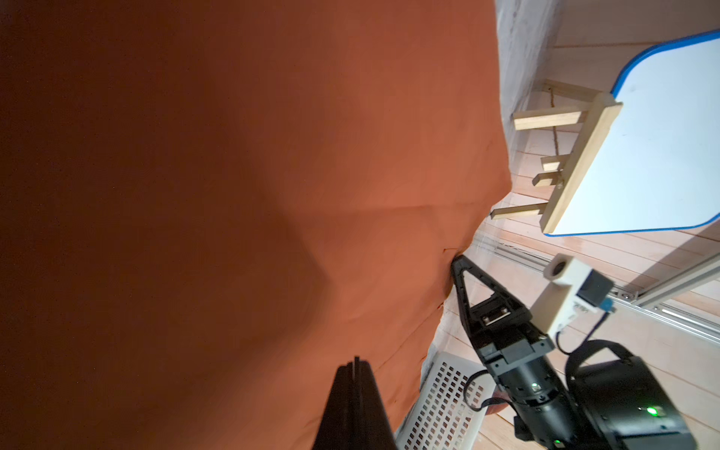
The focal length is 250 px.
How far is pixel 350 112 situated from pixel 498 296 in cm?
27.2

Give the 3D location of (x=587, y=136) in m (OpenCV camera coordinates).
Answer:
(0.250, -0.093, 0.269)

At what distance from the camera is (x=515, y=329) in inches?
9.83

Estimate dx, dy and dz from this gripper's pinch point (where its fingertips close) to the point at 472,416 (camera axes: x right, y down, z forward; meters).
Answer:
(0.214, 0.266, 0.359)

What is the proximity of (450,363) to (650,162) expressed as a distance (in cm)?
42.5

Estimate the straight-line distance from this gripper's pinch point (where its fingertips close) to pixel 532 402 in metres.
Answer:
0.263

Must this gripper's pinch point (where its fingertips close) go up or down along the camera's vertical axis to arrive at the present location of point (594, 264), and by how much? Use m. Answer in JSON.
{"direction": "down", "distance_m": 0.040}

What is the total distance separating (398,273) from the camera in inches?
6.43

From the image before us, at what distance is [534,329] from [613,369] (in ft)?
0.245

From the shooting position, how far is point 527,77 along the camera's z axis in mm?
290

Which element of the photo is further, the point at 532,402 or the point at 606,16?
the point at 606,16

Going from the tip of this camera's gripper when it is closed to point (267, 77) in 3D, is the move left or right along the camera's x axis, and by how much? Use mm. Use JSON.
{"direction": "left", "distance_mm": 21}

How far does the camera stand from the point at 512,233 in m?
0.794

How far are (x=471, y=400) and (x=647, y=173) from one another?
0.415m

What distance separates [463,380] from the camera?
48.8 cm

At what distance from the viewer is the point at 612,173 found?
316 mm

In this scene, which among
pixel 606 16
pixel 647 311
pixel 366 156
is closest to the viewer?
pixel 366 156

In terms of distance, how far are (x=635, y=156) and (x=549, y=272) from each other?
0.568 ft

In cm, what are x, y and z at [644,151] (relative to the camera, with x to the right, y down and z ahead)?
(33.4, -8.4, 28.9)

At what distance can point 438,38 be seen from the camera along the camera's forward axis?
9.3 centimetres

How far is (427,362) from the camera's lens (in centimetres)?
46.1

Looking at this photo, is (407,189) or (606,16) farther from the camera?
(606,16)

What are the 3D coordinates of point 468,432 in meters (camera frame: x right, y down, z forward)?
(0.201, 0.335, 0.442)

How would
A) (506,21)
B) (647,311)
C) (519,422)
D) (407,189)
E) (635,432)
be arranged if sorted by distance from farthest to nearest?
(647,311) → (519,422) → (635,432) → (506,21) → (407,189)

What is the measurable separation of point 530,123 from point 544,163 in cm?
7.2

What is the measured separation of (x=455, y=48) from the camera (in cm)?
10.4

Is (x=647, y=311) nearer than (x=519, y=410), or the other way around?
(x=519, y=410)
